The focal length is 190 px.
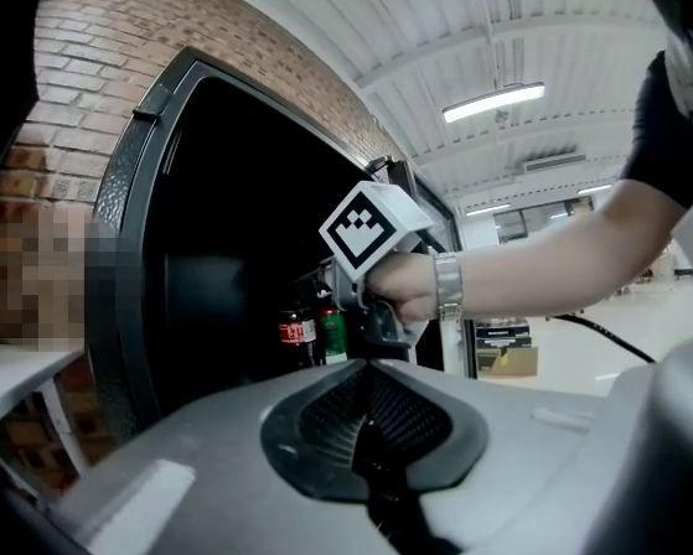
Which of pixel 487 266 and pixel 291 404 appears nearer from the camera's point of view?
pixel 291 404

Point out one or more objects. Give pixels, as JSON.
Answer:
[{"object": "open fridge", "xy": [133, 228]}]

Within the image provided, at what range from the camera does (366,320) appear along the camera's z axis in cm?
19.8

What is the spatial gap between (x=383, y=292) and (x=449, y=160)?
3390 mm

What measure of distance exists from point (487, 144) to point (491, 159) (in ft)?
2.126

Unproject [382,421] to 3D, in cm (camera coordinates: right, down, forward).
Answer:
(2.0, 8.5, 9.4)

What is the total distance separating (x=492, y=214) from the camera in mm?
3583

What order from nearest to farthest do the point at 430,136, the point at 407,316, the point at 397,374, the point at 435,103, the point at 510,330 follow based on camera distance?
the point at 397,374
the point at 407,316
the point at 510,330
the point at 435,103
the point at 430,136

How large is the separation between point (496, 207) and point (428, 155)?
8.350 ft

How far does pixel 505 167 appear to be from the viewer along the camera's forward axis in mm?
2481

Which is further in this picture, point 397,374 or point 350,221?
point 350,221

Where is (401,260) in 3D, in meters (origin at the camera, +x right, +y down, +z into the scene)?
(0.052, -0.016, 0.173)

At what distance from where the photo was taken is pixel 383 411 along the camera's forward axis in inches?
3.69

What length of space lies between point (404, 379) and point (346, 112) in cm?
151.6

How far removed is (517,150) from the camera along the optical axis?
1976 mm

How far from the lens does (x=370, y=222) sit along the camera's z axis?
15.4 cm

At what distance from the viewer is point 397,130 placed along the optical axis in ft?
6.518

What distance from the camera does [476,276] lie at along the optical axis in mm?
144
